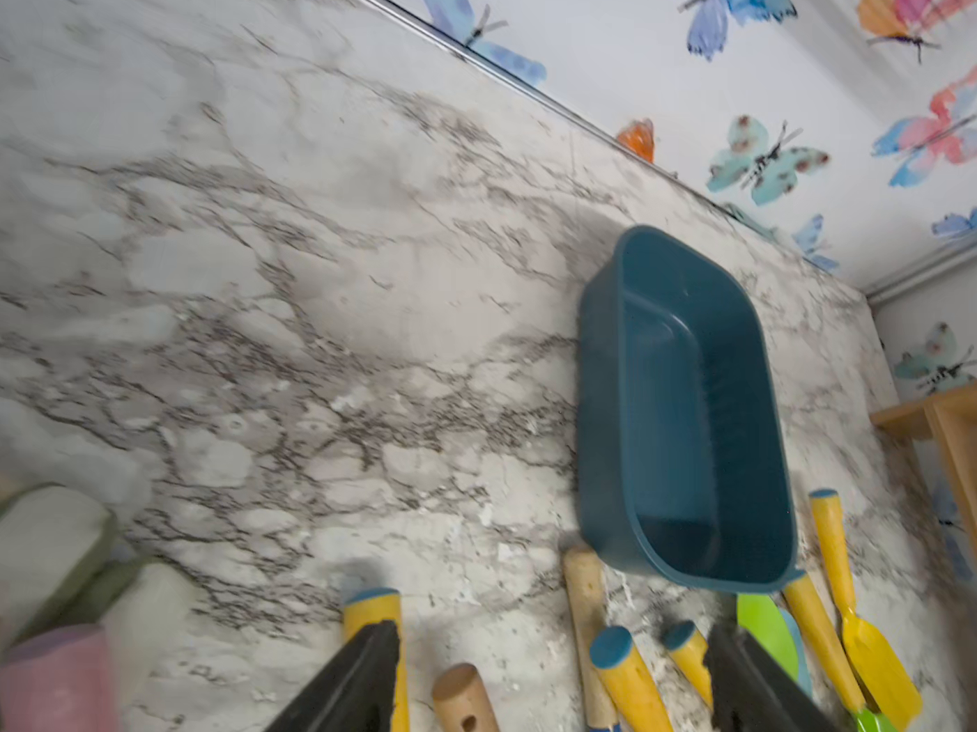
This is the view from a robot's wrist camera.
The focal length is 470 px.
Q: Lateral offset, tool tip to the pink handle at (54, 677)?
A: Left: 16.2cm.
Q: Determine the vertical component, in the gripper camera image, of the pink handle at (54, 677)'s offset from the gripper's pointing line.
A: Down: 6.0cm.
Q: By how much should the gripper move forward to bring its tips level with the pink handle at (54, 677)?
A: ~3.3cm.
